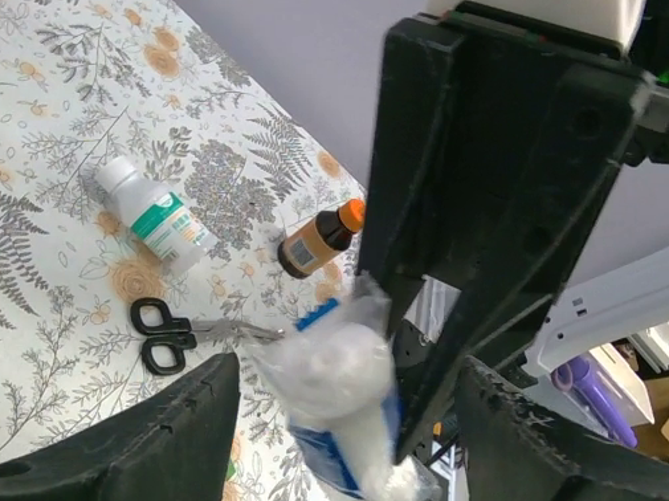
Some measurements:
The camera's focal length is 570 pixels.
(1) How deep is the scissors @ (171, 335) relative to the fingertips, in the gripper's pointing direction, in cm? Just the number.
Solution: 17.8
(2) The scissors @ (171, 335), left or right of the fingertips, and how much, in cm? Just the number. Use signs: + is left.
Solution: 13.7
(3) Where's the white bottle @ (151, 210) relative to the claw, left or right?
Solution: left
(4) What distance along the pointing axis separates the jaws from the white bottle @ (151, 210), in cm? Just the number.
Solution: 25.0
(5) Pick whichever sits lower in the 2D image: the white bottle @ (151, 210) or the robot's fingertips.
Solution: the robot's fingertips
